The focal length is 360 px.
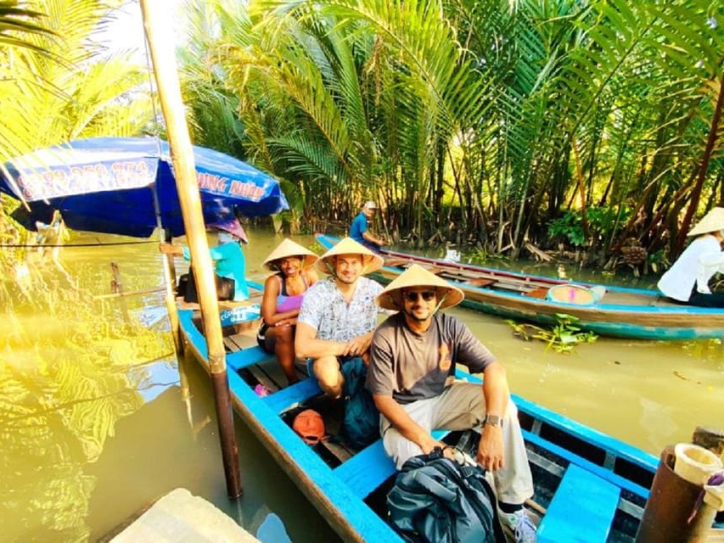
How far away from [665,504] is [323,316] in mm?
1850

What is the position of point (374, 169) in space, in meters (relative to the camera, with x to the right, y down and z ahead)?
(0.29, -2.38, 8.43)

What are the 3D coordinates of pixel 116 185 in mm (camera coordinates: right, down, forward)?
(-1743, -612, 2557)

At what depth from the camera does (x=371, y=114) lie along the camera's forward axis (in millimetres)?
8253

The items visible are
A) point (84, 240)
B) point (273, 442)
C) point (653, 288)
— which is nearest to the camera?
point (273, 442)

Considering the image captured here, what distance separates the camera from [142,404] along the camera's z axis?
124 inches

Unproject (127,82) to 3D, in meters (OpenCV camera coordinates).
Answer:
(-4.24, -3.42, 6.52)

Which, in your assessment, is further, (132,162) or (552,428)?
(132,162)

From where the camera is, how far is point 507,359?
379 cm

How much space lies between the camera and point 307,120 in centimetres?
879

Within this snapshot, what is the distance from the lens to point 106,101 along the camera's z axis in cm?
616

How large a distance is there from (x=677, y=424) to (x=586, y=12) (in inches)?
190

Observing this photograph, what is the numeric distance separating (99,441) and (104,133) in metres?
6.85

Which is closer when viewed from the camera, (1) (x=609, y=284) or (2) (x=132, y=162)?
(2) (x=132, y=162)

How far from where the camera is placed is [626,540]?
1650mm

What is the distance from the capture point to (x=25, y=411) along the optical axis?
3058 mm

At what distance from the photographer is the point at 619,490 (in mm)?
1693

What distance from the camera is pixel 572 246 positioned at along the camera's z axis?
24.5 ft

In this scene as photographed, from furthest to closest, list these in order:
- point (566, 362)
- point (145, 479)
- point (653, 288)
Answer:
point (653, 288) → point (566, 362) → point (145, 479)

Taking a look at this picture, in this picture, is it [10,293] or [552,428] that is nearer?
[552,428]

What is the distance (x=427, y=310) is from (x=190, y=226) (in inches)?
48.3

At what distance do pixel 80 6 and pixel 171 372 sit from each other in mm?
4164

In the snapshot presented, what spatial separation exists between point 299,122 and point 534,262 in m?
6.65
